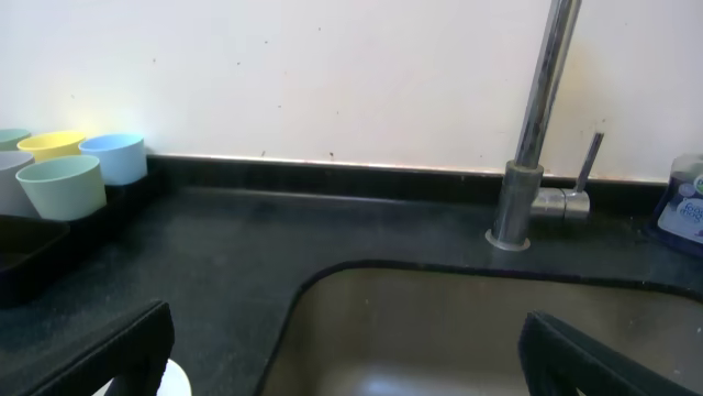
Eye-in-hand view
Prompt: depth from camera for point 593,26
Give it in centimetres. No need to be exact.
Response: 39 centimetres or so.

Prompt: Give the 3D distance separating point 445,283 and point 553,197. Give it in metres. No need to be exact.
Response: Roughly 0.15 metres in a straight line.

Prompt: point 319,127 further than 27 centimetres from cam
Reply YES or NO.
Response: YES

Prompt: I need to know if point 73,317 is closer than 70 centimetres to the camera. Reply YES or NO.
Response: YES

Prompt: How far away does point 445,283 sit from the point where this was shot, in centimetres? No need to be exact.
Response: Approximately 36 centimetres.

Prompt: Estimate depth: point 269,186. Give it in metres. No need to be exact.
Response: 0.52 metres, roughly.

